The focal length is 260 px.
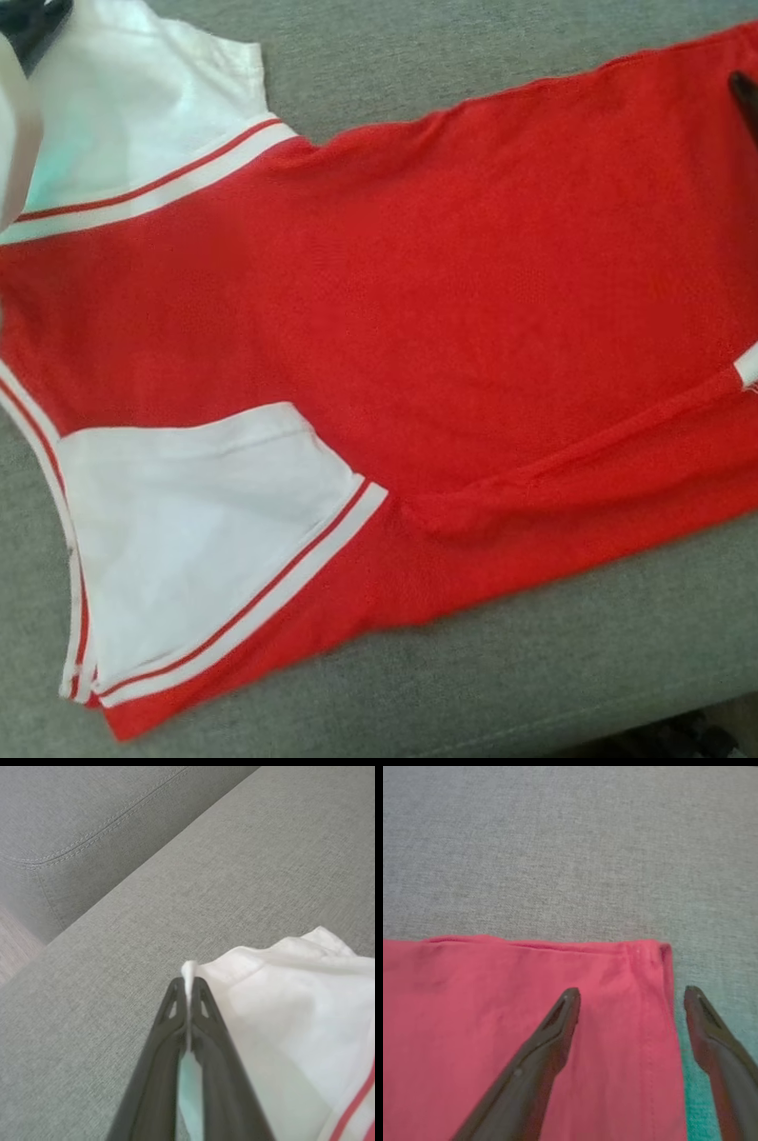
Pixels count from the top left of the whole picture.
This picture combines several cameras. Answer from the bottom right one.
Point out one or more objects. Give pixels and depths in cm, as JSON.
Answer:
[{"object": "red cloth", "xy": [449, 1016], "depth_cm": 11.9}]

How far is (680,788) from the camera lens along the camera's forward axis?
0.164 metres

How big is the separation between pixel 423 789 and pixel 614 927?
0.156m

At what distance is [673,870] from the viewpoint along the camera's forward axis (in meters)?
0.133

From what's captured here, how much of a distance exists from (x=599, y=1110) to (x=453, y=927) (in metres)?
0.105

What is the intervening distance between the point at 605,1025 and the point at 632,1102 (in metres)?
0.031

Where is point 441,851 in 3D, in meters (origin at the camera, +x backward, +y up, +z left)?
(-0.157, 0.054, 0.068)

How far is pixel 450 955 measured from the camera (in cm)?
13.1

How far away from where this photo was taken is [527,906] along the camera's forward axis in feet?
0.442

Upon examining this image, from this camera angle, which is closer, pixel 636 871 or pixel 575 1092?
pixel 575 1092

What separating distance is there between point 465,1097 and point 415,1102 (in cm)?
1.9

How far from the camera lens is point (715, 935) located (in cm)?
11.5

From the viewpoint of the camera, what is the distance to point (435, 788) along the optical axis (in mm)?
185

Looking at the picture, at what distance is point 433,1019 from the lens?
120 mm

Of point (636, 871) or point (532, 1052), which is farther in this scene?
point (636, 871)

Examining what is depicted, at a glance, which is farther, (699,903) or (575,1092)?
(699,903)

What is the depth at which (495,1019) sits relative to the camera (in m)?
0.114

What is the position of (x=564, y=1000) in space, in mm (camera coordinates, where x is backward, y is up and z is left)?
(-100, -18, 2)
